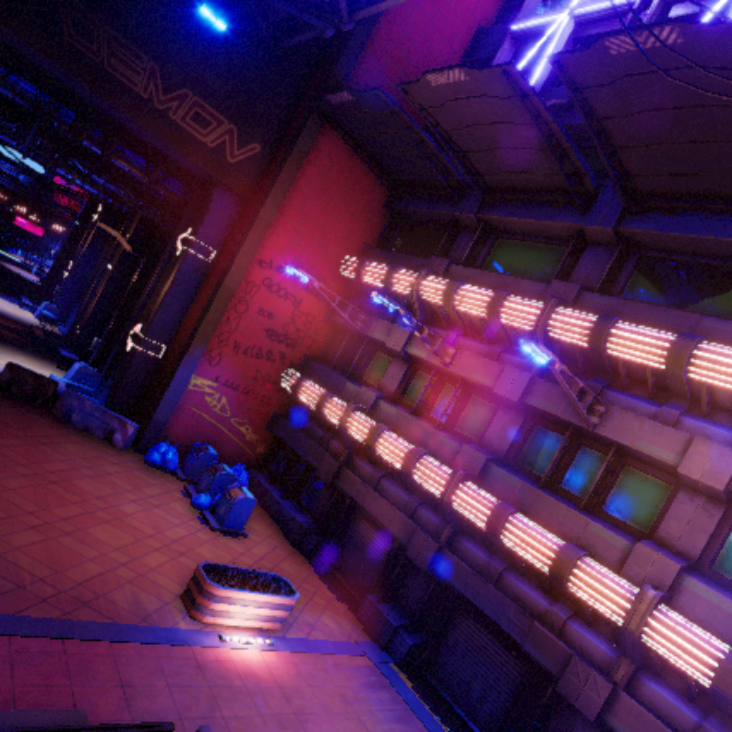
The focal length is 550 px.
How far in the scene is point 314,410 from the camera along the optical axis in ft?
61.8

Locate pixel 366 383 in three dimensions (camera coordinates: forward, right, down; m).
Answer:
(18.74, 0.09, 0.68)

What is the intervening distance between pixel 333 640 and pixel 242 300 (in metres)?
11.6

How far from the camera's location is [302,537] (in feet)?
55.5

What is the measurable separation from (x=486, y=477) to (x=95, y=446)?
11976 millimetres

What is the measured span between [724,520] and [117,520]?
42.8ft

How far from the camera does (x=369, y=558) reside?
15.3 m

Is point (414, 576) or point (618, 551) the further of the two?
point (414, 576)

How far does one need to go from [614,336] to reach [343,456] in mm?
9058

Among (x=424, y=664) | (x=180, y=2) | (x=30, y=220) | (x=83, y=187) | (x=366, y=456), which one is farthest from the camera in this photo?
(x=30, y=220)

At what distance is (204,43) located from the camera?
19.0 metres

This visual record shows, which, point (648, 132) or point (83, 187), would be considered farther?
point (83, 187)

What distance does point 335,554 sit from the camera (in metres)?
16.4

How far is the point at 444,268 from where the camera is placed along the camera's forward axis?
1709 centimetres

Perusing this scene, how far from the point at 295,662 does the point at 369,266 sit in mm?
12918

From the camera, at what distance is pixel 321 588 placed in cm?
1481

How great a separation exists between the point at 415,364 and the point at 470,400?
2669 mm

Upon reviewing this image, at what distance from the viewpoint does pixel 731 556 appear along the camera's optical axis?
896 centimetres

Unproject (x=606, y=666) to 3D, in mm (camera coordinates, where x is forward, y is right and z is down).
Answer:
(9310, 4505, 5638)

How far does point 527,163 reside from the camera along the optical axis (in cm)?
1458

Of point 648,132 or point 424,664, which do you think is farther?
point 424,664

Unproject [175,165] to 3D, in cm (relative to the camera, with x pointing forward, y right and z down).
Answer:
(2185, -677, -712)

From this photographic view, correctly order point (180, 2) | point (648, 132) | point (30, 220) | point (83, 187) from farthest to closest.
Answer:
point (30, 220) > point (83, 187) > point (180, 2) > point (648, 132)
